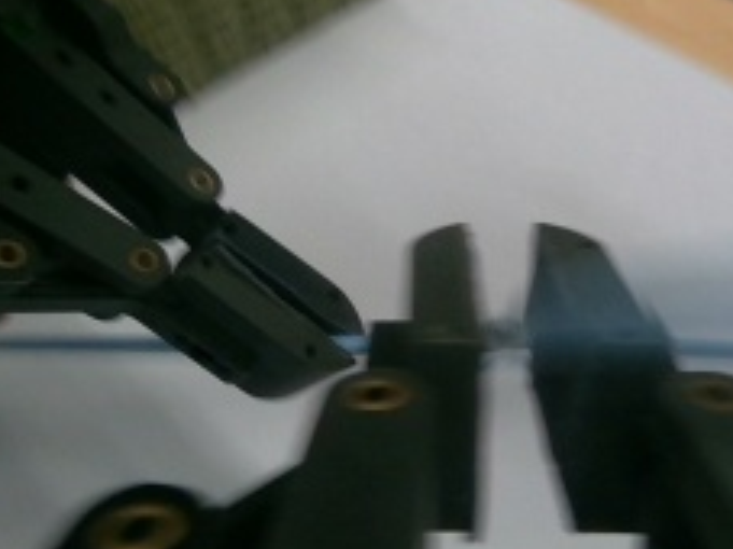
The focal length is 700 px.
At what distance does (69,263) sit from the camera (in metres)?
0.125

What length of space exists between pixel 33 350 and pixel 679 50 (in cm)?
35.9

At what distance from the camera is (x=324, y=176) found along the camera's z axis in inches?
12.66

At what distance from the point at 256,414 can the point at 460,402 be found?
19.2 centimetres

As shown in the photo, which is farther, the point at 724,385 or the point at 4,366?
the point at 4,366

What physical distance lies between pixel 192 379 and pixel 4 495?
7.0 cm

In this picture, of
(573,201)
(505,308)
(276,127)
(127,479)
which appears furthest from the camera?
(276,127)

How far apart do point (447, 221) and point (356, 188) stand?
4.5cm

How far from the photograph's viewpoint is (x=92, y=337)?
283mm

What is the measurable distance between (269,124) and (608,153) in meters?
0.162

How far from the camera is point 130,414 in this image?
26.3cm

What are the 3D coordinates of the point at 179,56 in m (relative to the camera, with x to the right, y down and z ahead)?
(-0.089, -0.104, 0.342)

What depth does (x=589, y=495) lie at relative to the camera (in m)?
0.080

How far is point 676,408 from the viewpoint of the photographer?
0.067 meters

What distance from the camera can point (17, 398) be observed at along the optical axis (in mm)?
271

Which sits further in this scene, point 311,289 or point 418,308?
point 311,289

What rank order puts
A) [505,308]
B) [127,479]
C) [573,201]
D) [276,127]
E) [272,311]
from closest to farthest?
1. [272,311]
2. [127,479]
3. [505,308]
4. [573,201]
5. [276,127]

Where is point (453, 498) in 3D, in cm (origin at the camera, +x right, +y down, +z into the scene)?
(1.0, 2.4, 7.6)

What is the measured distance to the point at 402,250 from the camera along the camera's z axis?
294mm

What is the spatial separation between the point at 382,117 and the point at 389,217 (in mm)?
64

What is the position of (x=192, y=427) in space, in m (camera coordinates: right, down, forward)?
(-0.061, 0.054, 0.258)

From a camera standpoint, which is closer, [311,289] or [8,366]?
[311,289]

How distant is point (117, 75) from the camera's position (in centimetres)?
14.2
